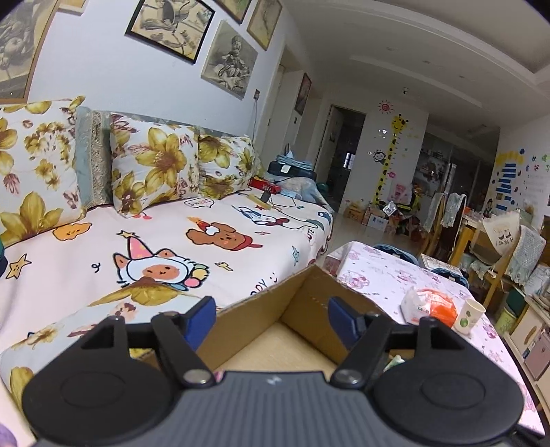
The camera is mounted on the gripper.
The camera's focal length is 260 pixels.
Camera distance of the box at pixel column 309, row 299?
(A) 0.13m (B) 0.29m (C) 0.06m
(B)
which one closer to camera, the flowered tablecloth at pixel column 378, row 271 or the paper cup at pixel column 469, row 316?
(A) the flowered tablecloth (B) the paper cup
(B)
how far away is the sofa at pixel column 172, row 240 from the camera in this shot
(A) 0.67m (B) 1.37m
(A)
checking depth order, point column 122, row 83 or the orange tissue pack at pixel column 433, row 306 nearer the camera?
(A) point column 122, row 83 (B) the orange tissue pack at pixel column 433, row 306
(B)
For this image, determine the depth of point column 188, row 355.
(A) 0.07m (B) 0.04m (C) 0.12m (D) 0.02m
(A)
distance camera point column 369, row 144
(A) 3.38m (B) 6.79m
(A)
